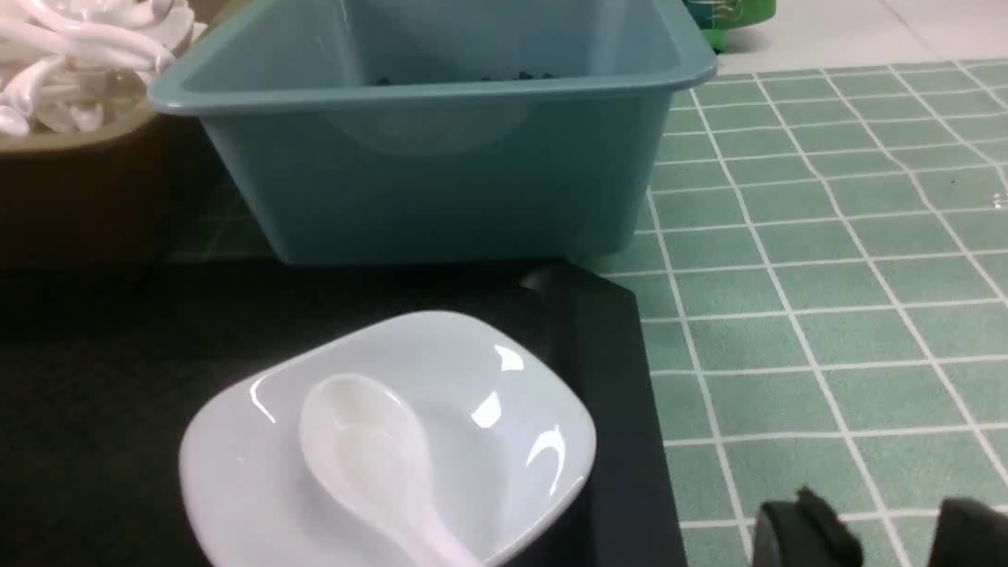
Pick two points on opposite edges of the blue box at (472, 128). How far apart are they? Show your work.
Real size ≈ 18.7 cm
Edge pixels: (205, 128), (664, 128)
Size in pixels = 664 - 205 = 459 px
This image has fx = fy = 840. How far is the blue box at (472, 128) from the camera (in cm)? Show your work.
Distance = focal length * real size / size in pixels = 840 * 18.7 / 459 = 34.2 cm
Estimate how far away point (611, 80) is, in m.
0.333
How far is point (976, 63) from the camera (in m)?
0.634
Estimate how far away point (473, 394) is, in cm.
31.7
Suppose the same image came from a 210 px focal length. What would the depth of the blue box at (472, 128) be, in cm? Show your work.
Distance = focal length * real size / size in pixels = 210 * 18.7 / 459 = 8.6 cm
